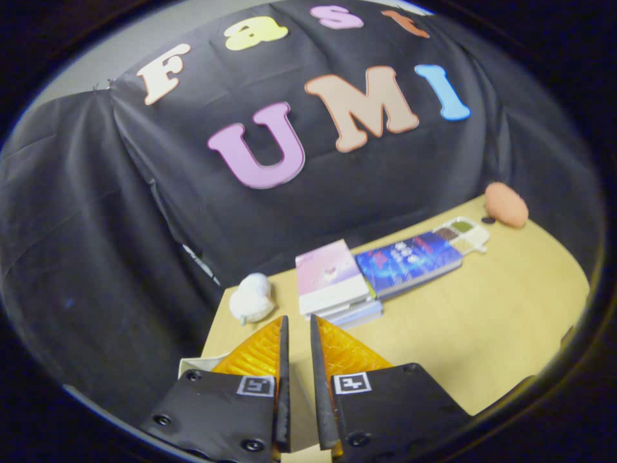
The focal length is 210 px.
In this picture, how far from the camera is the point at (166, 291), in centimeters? Close to 61.9 cm.
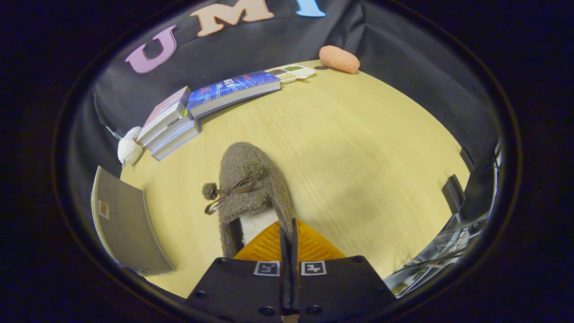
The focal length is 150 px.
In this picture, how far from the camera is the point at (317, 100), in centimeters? Close to 33.2 cm.
